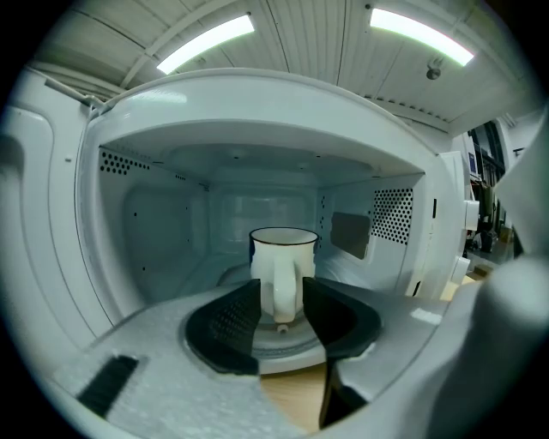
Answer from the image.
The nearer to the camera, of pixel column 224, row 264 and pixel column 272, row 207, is pixel column 224, row 264.
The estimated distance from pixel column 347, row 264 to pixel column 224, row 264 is 238 mm.
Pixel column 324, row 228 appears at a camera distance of 300 mm.
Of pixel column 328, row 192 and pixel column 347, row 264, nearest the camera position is pixel column 347, row 264.
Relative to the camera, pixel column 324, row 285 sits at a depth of 80 mm.
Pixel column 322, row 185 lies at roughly 289 mm from the camera.
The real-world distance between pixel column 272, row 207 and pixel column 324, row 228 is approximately 143 mm.
